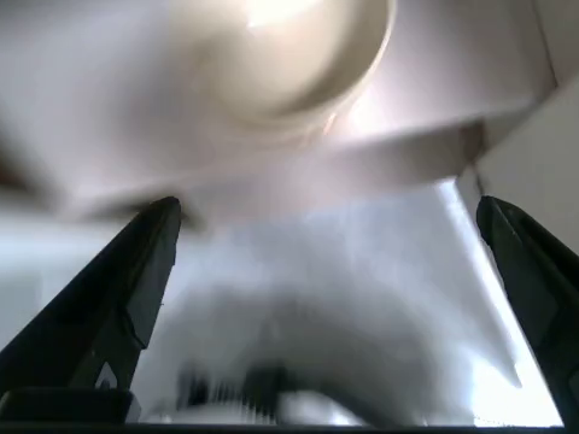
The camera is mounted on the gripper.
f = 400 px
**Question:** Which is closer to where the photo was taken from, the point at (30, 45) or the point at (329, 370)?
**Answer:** the point at (30, 45)

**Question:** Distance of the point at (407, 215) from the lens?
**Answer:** 0.630m

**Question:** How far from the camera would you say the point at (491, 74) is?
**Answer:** 0.247m

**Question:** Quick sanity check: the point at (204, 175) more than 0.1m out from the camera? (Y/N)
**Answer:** Y

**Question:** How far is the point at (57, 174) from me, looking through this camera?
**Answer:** 0.331m

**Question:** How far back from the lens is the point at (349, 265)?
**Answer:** 0.651m

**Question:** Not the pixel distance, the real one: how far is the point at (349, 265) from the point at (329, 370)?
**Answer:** 0.178m

